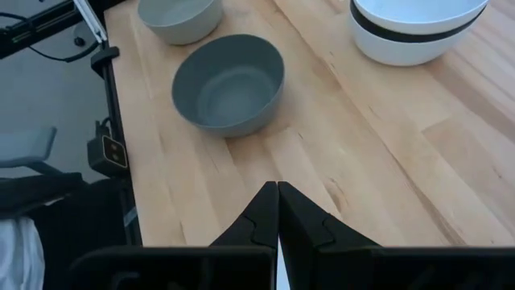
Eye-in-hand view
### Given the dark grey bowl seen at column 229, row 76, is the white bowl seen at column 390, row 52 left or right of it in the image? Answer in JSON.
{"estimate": "right"}

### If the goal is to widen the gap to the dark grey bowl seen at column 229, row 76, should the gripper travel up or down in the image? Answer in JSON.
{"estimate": "down"}

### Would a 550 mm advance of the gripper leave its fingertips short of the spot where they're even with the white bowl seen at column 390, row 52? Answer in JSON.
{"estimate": false}

